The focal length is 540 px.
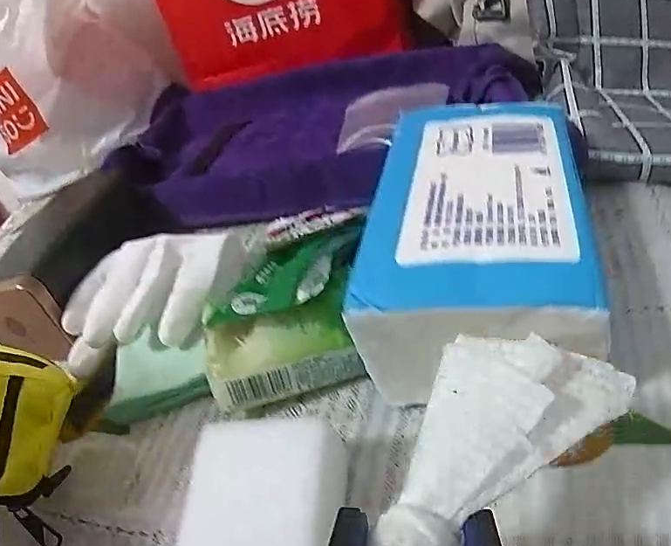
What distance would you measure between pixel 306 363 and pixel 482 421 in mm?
106

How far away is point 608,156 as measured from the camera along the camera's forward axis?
275mm

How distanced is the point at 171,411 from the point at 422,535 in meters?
0.17

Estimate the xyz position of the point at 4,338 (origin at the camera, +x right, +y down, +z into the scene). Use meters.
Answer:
(-0.227, 0.031, 0.317)

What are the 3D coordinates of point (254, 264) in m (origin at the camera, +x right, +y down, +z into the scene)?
(-0.041, -0.005, 0.275)

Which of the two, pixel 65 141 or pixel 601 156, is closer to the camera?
pixel 601 156

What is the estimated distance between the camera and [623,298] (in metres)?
0.22

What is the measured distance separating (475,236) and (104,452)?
0.653ft

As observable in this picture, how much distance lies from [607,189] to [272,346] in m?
0.21

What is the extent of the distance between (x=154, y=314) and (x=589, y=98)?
11.66 inches

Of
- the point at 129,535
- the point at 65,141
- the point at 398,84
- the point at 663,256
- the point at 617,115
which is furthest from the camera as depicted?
the point at 65,141

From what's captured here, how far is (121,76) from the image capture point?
1.693 feet

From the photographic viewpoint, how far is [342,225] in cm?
28.8

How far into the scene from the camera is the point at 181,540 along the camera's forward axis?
155 millimetres

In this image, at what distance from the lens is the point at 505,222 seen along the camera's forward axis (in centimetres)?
19.0

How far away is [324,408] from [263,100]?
37.8cm

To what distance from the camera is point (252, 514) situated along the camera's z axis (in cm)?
15.4

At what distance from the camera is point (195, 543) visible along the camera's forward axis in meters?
0.15

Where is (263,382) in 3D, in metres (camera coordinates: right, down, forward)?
(-0.030, 0.043, 0.213)

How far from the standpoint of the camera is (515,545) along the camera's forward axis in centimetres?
15.0

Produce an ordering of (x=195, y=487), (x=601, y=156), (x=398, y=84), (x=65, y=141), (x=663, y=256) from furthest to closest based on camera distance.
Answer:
(x=65, y=141), (x=398, y=84), (x=601, y=156), (x=663, y=256), (x=195, y=487)

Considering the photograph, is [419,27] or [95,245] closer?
[95,245]
